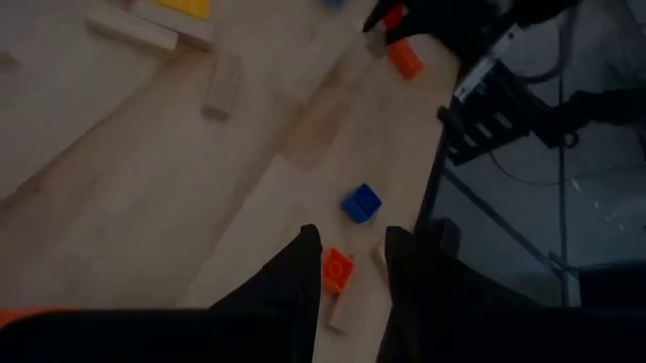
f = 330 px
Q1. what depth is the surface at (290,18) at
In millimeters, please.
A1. It's roughly 434 millimeters from the lens.

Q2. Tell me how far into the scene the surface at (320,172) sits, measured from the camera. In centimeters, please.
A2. Roughly 37.3 centimeters from the viewpoint.

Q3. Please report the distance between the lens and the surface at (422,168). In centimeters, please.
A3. Somewhere near 46.5 centimeters.

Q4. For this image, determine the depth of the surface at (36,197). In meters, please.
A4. Roughly 0.235 meters from the viewpoint.

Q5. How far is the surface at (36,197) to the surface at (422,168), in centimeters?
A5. Best guess: 41.8 centimeters.

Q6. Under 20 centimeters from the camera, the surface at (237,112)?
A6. No

